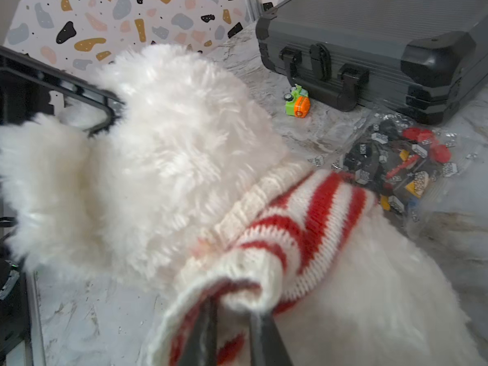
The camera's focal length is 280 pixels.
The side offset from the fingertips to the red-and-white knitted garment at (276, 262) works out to 14mm right.
